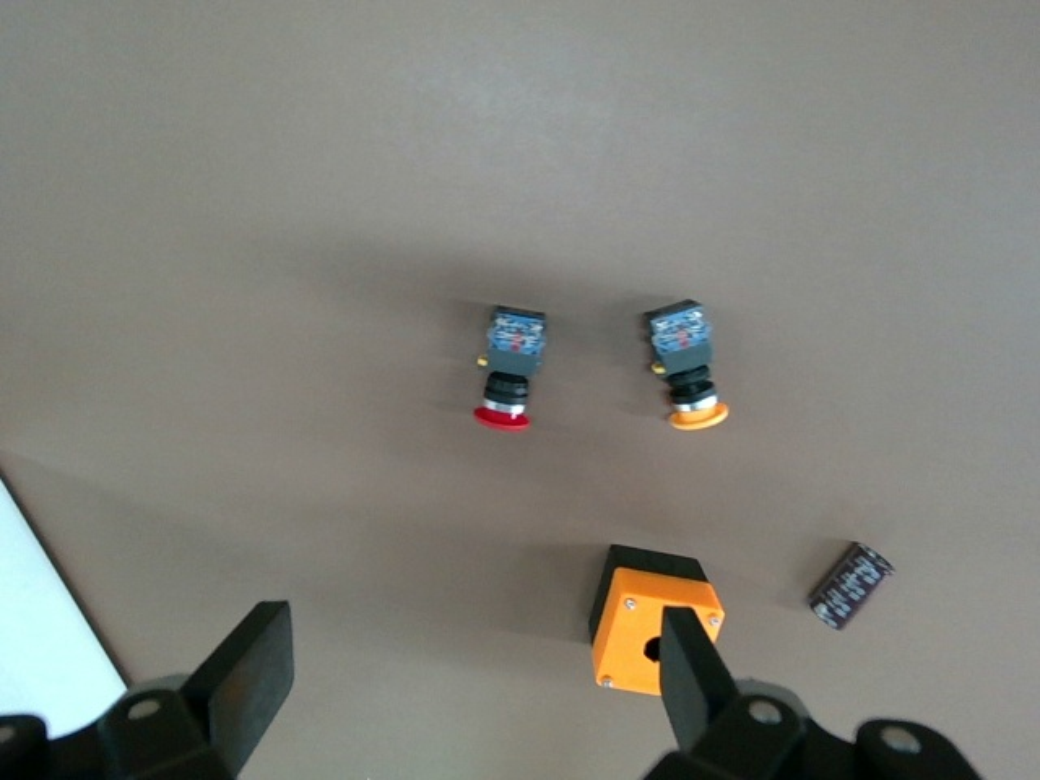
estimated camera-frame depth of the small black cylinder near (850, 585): 46.0 centimeters
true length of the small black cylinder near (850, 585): 6.3 centimeters
